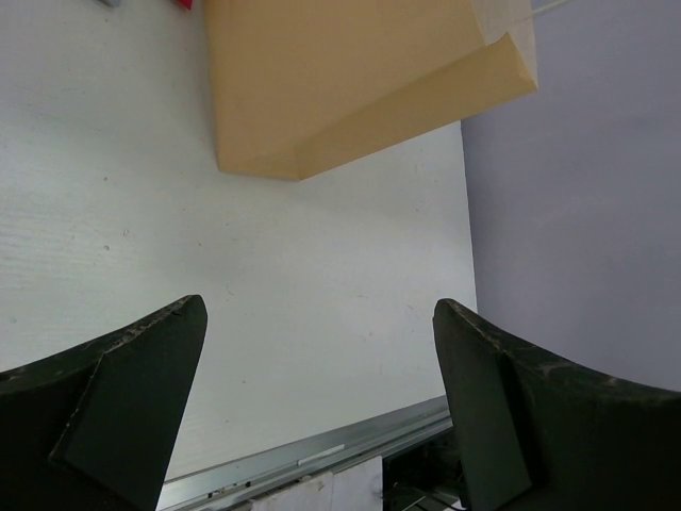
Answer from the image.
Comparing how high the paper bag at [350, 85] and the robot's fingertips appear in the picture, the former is higher.
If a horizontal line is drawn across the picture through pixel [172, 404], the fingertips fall above it.
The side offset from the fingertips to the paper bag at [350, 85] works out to 1.6cm right.
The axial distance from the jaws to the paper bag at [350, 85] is 19.3cm.
